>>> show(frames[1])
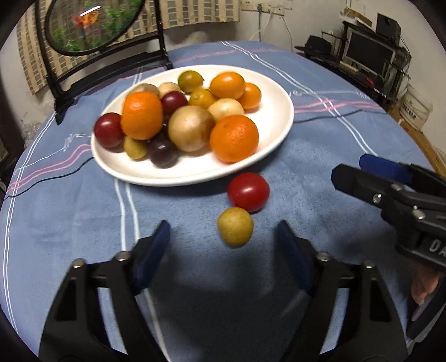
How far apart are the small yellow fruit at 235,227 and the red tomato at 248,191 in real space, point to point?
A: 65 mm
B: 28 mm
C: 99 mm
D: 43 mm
B
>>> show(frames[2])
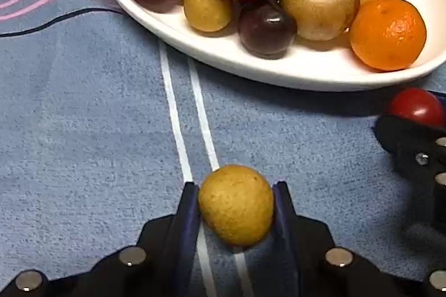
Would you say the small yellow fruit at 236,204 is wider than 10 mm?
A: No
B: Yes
B
